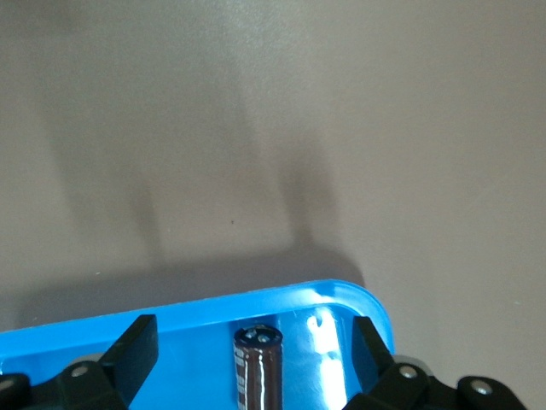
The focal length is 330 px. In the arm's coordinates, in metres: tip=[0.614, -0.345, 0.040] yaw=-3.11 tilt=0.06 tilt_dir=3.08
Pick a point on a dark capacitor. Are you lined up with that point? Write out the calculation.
Dark capacitor: at (258, 367)
Where the gripper would land: (255, 320)
Error right in the image ≈ 0.000 m
Error up in the image ≈ -0.028 m
Image right, in the arm's axes = (cos(yaw), sin(yaw)) = (cos(-3.11), sin(-3.11)) = (-1.000, -0.032)
Image up, in the arm's axes = (-sin(yaw), cos(yaw)) = (0.032, -1.000)
Move = error right · image right + error up · image up = 0.000 · (-1.000, -0.032) + (-0.028) · (0.032, -1.000) = (-0.001, 0.028) m
New position = tip + move = (0.614, -0.345) + (-0.001, 0.028) = (0.613, -0.317) m
Length of the move = √((-0.001)² + 0.028²) = 0.028 m
Lined up (within 0.02 m)? 0.028 ≥ 0.02, so no
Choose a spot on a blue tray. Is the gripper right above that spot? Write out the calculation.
Blue tray: at (171, 313)
Where the gripper would land: (255, 320)
Error right in the image ≈ -0.046 m
Error up in the image ≈ 0.006 m
Image right, in the arm's axes = (cos(yaw), sin(yaw)) = (cos(-3.11), sin(-3.11)) = (-1.000, -0.032)
Image up, in the arm's axes = (-sin(yaw), cos(yaw)) = (0.032, -1.000)
Move = error right · image right + error up · image up = -0.046 · (-1.000, -0.032) + 0.006 · (0.032, -1.000) = (0.046, -0.005) m
New position = tip + move = (0.614, -0.345) + (0.046, -0.005) = (0.660, -0.350) m
Length of the move = √(0.046² + (-0.005)²) = 0.046 m
Lined up (within 0.02 m)? 0.046 ≥ 0.02, so no
